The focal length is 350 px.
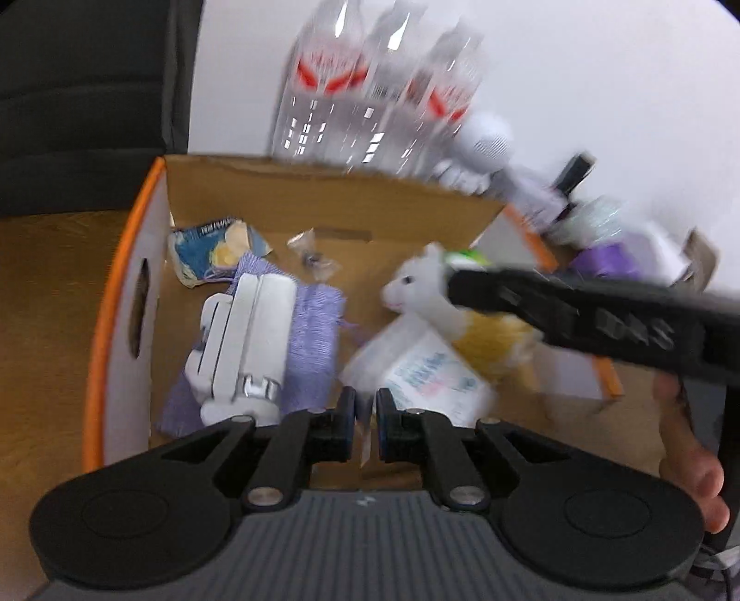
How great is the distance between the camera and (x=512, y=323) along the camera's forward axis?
9.33 inches

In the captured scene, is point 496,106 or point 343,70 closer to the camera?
point 343,70

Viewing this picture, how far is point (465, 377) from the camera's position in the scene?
8.40 inches

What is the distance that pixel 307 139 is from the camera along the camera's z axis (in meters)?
0.334

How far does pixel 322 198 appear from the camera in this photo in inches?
10.95

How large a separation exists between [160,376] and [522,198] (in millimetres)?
463

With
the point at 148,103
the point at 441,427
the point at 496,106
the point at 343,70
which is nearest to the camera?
the point at 441,427

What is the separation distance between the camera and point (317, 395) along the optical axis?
0.709 feet

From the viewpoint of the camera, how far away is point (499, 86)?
352mm

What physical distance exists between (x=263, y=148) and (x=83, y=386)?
328 millimetres

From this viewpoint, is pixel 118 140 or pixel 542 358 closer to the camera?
pixel 118 140

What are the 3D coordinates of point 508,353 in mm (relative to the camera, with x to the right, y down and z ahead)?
(97, 30, 224)

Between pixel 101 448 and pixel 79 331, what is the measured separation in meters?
0.135

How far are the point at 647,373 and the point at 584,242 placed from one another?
0.221 metres

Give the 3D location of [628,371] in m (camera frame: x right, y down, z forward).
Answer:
(0.350, 0.082, 0.363)

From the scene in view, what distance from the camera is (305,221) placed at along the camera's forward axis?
0.292 m

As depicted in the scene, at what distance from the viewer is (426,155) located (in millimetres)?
383

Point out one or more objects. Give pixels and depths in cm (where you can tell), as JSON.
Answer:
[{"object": "cardboard box", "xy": [324, 208], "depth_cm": 28.7}, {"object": "tissue pack", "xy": [430, 375], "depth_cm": 20.4}, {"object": "white plush toy", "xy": [416, 291], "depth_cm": 25.1}, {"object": "thin clear wrapper", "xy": [366, 444]}, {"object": "purple cloth", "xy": [315, 333], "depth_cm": 23.7}]
